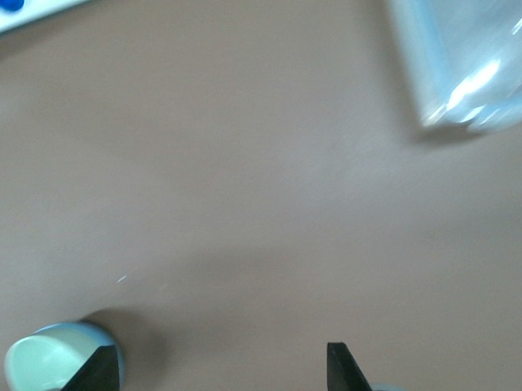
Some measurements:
In the wrist camera image, what side-to-side and up-down translation aligns the tool tip with the green bowl at (x=48, y=362)?
23.5 cm to the left / 14.8 cm down
What is the forward (approach-axis) distance from the jaw tips to the green bowl at (x=48, y=362)?
26.2 cm
